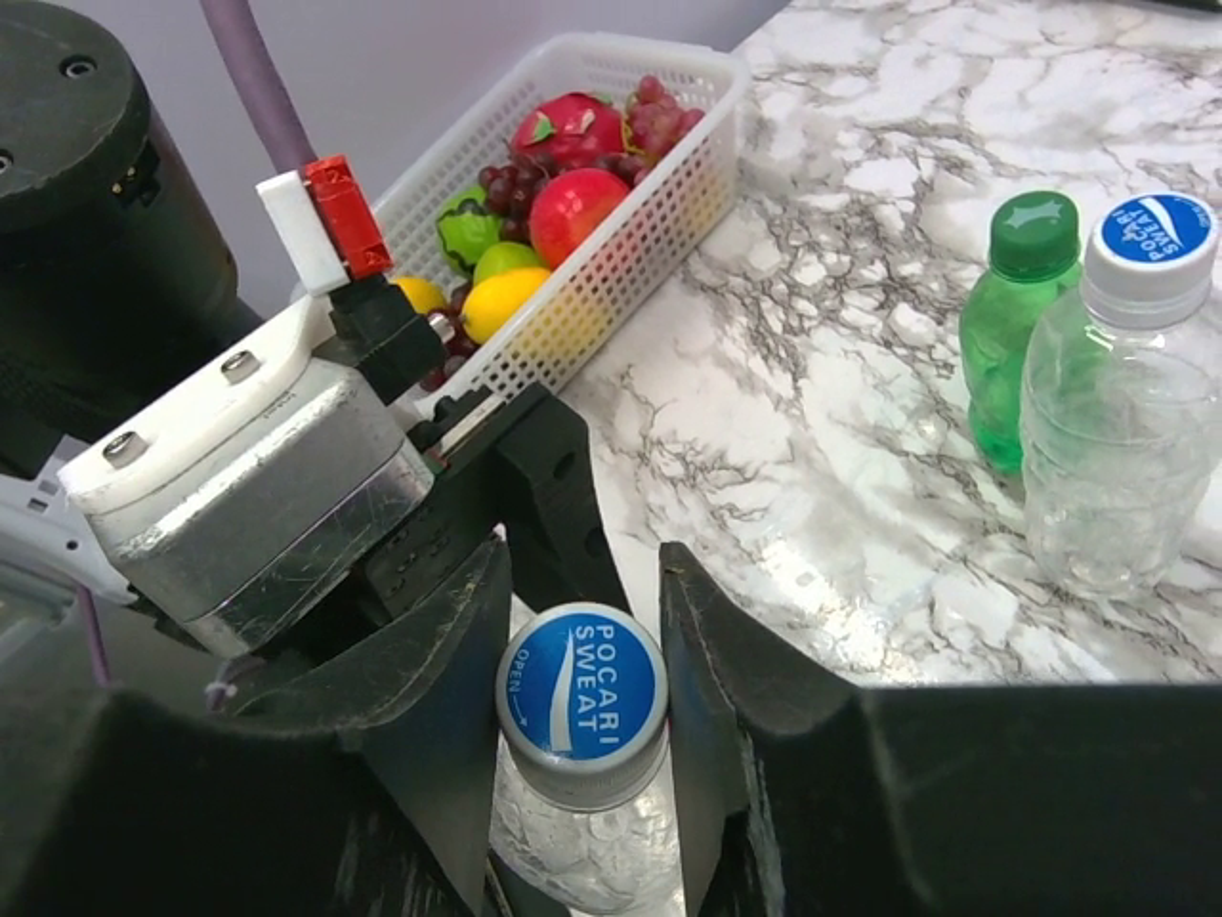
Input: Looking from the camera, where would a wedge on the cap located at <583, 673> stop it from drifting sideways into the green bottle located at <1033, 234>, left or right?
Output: Right
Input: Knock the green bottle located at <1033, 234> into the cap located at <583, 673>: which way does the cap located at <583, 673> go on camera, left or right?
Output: Left
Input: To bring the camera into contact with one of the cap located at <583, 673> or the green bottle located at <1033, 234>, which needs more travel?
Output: The green bottle
